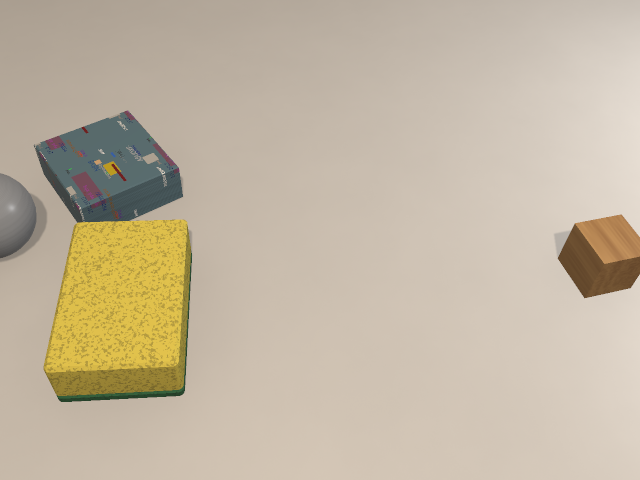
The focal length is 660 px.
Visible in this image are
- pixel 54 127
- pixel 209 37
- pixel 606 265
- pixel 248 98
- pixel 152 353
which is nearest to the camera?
pixel 152 353

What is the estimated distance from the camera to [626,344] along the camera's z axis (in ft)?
1.376

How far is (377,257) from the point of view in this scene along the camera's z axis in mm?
457

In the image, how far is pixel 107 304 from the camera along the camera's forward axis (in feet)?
1.237

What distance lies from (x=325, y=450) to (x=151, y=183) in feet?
0.712

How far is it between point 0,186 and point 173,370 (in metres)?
0.166

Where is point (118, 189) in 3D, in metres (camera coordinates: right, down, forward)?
(-0.136, -0.034, 0.446)

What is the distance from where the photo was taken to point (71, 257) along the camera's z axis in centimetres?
39.8

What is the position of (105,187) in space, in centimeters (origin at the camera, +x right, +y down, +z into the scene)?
(-14.5, -3.5, 44.7)

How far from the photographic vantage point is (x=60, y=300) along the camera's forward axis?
37.7 cm

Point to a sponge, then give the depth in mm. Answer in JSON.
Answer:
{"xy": [122, 312], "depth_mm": 374}

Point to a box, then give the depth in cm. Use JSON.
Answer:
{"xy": [109, 170], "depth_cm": 45.8}

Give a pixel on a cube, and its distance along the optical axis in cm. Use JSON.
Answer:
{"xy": [602, 255], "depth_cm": 42.0}

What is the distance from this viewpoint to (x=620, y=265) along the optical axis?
423 mm

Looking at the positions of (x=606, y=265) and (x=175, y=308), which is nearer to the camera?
(x=175, y=308)

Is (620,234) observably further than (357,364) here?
Yes

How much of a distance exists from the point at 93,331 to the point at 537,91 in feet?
1.439

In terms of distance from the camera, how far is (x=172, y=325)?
37.0cm

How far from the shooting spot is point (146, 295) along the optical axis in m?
0.382

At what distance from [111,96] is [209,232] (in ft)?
0.596
